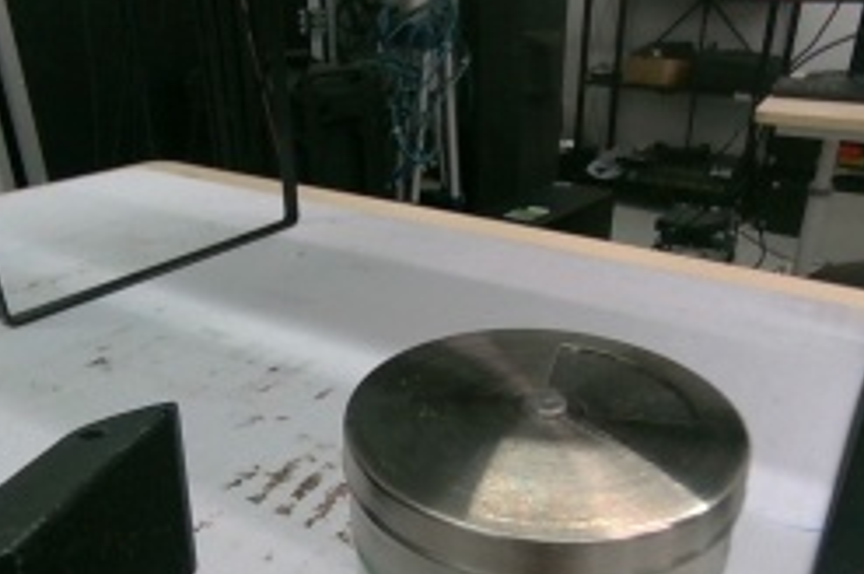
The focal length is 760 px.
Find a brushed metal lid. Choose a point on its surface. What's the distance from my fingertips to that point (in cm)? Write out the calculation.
Where the fingertips would meet: pixel (521, 434), depth ≈ 11.2 cm
Brushed metal lid: pixel (547, 453), depth ≈ 8.6 cm
Ahead = object depth - fingertip depth = 8.6 - 11.2 = -2.6 cm
Right of the fingertips ≈ 0.1 cm
Down from the fingertips ≈ 0.1 cm
Total distance = sqrt(ahead^2 + right^2 + down^2) = sqrt((-2.6)^2 + 0.1^2 + 0.1^2) = 2.6 cm
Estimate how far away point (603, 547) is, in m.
0.074
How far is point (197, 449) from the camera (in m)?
0.266
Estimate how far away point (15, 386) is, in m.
0.305
